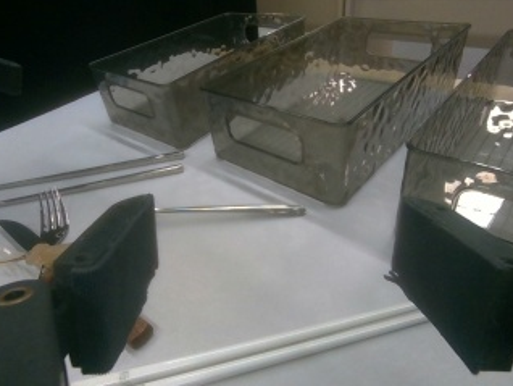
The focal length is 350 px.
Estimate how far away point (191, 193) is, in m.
0.33
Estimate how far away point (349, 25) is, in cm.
45.4
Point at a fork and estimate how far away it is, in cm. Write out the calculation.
Location: (54, 220)
Opposite edges: (41, 217), (69, 216)
Span in pixels = sqrt((69 - 41)^2 + (217 - 216)^2) = 28 px
Actual span: about 2.7 cm
Distance = focal length * actual span / span in pixels = 350 * 2.7 / 28 = 33.8 cm
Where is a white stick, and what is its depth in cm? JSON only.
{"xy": [213, 360], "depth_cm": 20.1}
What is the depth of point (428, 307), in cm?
8.5
